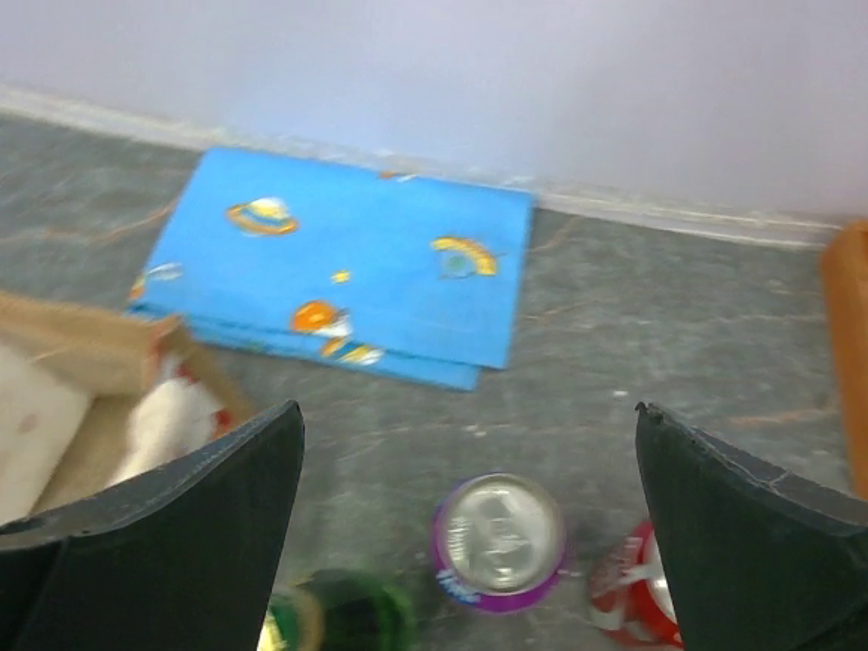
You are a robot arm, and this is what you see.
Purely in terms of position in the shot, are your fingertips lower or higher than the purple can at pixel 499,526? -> higher
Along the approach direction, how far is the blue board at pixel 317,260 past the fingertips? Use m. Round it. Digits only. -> 0.26
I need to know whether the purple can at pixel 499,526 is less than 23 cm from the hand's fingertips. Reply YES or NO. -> YES
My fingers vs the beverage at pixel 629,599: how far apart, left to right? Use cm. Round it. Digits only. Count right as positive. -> 7
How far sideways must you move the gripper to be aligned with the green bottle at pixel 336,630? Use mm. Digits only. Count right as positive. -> -54
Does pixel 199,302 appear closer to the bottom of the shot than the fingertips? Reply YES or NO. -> NO
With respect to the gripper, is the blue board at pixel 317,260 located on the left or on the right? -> left
